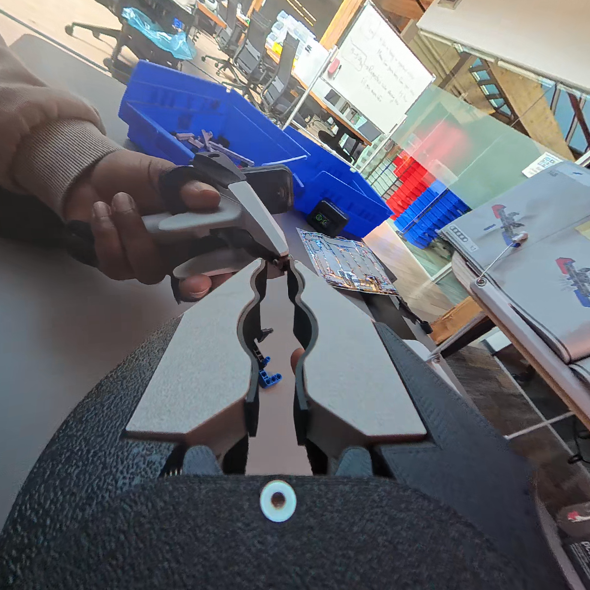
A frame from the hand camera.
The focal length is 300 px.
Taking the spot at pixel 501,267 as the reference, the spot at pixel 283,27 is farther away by 421.5 cm.
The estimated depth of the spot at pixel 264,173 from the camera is 27.8 cm.
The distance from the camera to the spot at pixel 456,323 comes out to 252.7 cm.
